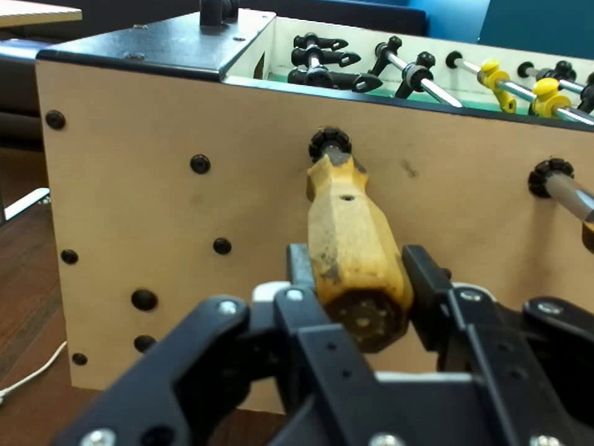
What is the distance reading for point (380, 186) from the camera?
32.2 cm

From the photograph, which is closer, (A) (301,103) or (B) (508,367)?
(B) (508,367)

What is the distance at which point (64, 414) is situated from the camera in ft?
3.524

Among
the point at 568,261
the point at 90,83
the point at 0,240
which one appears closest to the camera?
the point at 90,83

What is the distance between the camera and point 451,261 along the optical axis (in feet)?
1.147

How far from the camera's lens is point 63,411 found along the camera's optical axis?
108.0 centimetres

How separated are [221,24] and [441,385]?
555 millimetres

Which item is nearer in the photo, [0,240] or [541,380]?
[541,380]

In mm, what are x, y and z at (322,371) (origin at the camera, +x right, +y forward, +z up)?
(5, 89, -29)

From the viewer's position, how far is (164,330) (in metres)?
0.387

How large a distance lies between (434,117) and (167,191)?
189 mm

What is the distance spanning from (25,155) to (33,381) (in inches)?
65.41

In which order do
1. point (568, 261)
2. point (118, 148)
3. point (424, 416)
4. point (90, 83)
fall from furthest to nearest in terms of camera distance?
point (568, 261)
point (118, 148)
point (90, 83)
point (424, 416)

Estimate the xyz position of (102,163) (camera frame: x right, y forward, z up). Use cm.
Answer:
(-13.8, 31.4, 4.2)

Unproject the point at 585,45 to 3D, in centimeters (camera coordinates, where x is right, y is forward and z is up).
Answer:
(133.8, 220.4, 82.8)

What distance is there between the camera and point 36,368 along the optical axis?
1175mm

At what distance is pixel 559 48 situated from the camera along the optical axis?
2222 millimetres

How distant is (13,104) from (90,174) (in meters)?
2.390

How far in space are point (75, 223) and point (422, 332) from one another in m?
0.283

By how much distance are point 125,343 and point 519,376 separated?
0.369 metres

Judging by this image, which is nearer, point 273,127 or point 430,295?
point 430,295

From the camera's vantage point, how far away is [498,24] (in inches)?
86.94

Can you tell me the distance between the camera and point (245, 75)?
1.440 feet
